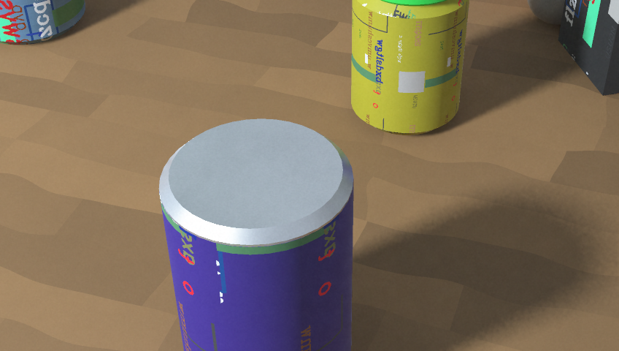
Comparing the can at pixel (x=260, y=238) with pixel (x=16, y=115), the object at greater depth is pixel (x=16, y=115).
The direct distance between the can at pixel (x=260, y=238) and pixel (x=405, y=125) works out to 9 in.
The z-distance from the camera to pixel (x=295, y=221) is 13 in.
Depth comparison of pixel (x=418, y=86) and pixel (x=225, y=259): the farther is pixel (x=418, y=86).
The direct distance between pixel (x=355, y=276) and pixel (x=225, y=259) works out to 6 in.
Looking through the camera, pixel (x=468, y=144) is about 21 in away.
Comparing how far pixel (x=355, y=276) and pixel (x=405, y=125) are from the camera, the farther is pixel (x=405, y=125).
